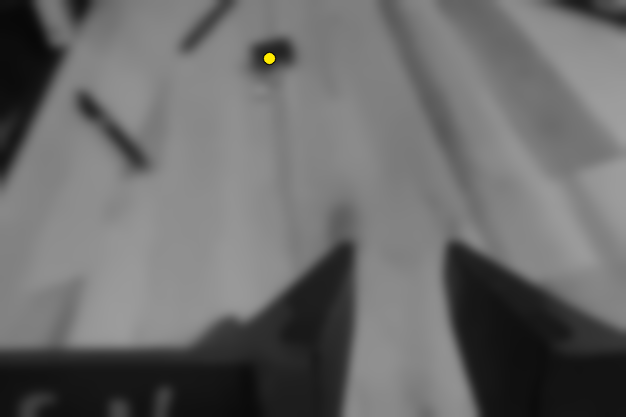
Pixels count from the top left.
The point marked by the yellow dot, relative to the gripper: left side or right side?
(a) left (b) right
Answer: (a) left
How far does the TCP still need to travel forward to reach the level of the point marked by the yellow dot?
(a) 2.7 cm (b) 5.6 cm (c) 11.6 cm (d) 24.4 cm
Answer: (d) 24.4 cm
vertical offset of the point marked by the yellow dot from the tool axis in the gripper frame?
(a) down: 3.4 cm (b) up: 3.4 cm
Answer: (b) up: 3.4 cm
